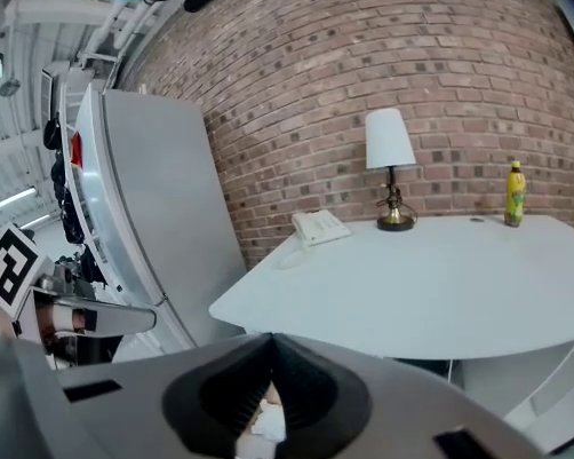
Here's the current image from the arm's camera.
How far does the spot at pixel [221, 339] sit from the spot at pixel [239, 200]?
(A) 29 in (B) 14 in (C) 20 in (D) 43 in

A

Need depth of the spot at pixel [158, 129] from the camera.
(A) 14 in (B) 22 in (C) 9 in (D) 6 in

B

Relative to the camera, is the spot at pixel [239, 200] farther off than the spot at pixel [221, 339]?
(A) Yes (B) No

A

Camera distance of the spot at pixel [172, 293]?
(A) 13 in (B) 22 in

B

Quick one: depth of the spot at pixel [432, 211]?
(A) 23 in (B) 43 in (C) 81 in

A

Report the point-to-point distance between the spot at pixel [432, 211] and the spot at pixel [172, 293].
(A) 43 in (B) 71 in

A

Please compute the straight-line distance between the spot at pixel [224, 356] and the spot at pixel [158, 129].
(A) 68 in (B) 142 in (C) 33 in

C

